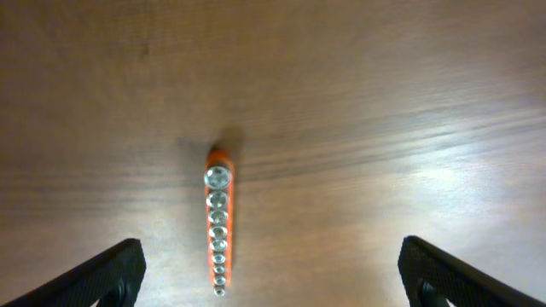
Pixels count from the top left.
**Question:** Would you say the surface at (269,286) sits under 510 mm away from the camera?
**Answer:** yes

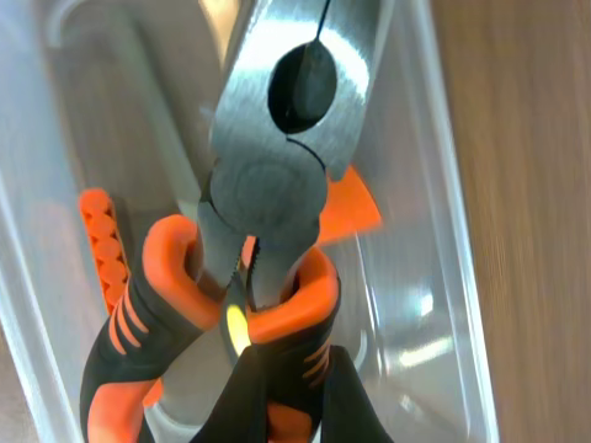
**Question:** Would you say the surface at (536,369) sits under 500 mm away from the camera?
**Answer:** yes

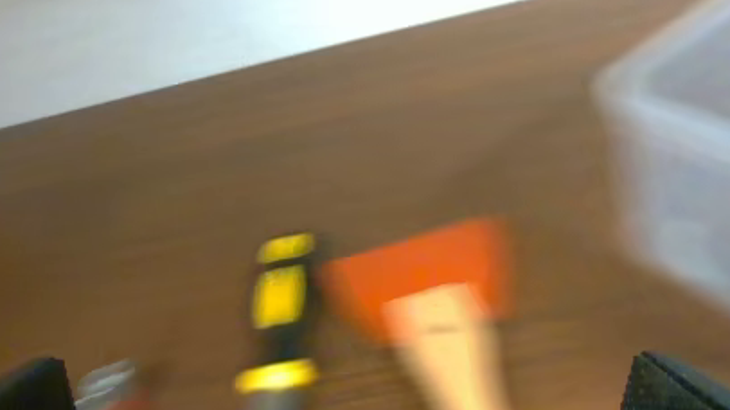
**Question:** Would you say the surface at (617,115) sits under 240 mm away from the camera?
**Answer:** no

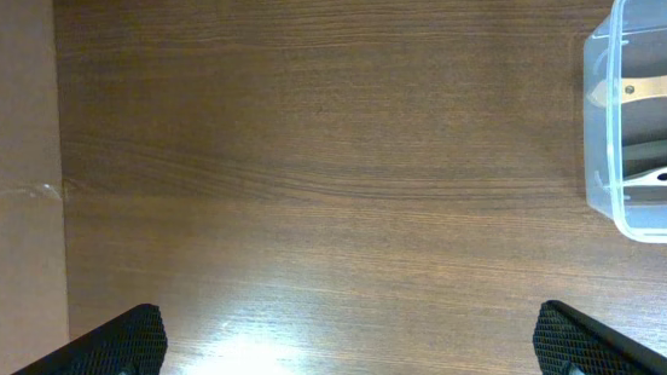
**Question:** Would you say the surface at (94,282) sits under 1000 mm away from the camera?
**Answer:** yes

